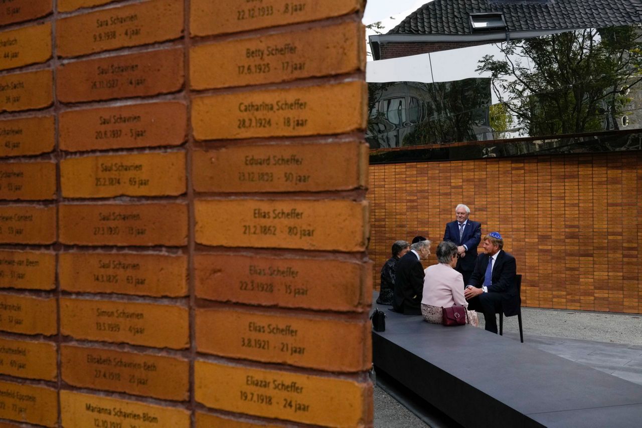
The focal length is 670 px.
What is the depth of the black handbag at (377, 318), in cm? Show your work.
Opposite edges: (377, 308), (377, 331)
True size: about 26.5 cm
Size in pixels = 331 - 308 = 23 px
Depth = focal length * true size / size in pixels = 670 * 26.5 / 23 = 772.0 cm
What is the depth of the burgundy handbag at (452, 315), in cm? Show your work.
Opposite edges: (441, 315), (466, 315)
True size: about 28.4 cm
Size in pixels = 466 - 441 = 25 px
Depth = focal length * true size / size in pixels = 670 * 28.4 / 25 = 761.1 cm
